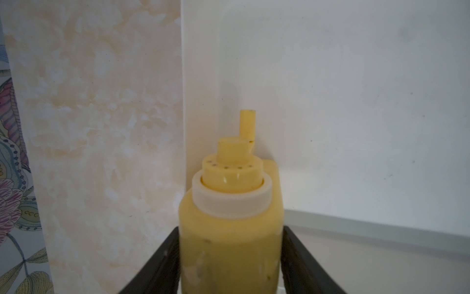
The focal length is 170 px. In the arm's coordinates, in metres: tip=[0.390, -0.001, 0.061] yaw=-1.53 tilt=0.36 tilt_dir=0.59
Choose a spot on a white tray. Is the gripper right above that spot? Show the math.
White tray: pixel (351, 75)
Where the gripper would land: (243, 196)
Offset right in the picture ≈ 0.072 m
Offset up in the picture ≈ 0.089 m
Picture right, in the arm's axes = (cos(yaw), sin(yaw)) = (cos(-1.53), sin(-1.53)) = (0.041, -0.999)
Picture up, in the arm's axes = (-sin(yaw), cos(yaw)) = (0.999, 0.041)
Move = offset right * picture right + offset up * picture up = 0.072 * (0.041, -0.999) + 0.089 * (0.999, 0.041) = (0.092, -0.068) m
Goal = tip + move = (0.390, -0.001) + (0.092, -0.068) = (0.482, -0.069) m
Distance to move = sqrt(0.092^2 + (-0.068)^2) = 0.114 m
Lined up (within 0.02 m)? 0.114 >= 0.02, so no
